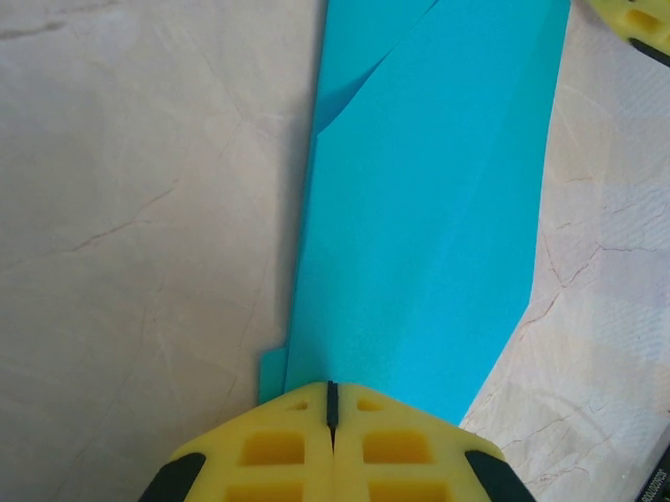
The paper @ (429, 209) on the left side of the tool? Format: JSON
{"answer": false}

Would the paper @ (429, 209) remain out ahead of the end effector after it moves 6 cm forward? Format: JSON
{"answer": false}

